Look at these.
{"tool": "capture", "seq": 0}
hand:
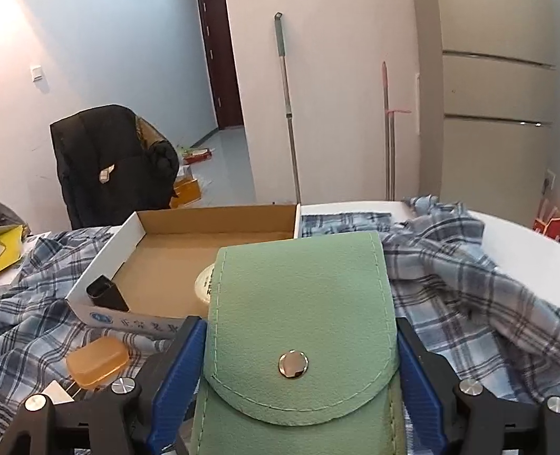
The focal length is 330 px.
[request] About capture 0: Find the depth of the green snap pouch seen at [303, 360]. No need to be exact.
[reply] 4 inches.
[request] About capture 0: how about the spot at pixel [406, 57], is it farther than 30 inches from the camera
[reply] Yes.
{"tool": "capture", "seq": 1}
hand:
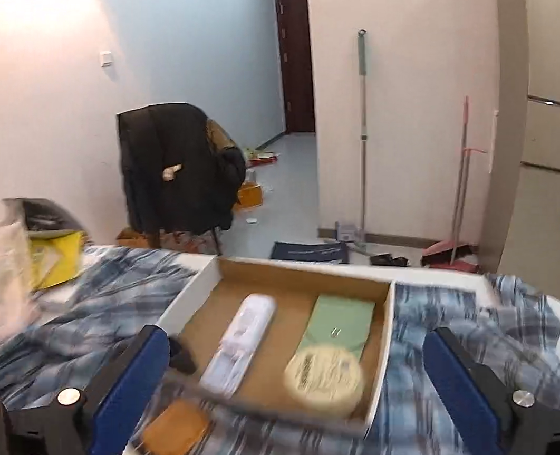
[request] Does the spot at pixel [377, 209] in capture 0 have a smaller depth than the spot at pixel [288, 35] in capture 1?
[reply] Yes.
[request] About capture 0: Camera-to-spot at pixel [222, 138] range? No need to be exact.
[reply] 156 inches.
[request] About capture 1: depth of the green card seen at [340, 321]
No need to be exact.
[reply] 14 inches.
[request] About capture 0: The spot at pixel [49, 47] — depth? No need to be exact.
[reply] 59 inches.
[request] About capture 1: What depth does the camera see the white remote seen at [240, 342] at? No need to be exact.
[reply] 13 inches.
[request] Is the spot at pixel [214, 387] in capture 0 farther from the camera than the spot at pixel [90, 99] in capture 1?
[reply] No.
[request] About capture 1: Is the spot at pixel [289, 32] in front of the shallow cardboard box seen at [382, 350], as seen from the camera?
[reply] No.
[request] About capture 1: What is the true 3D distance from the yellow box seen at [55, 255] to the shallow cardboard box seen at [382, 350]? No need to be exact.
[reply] 22 inches.
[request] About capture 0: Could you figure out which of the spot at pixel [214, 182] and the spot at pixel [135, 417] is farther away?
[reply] The spot at pixel [214, 182].
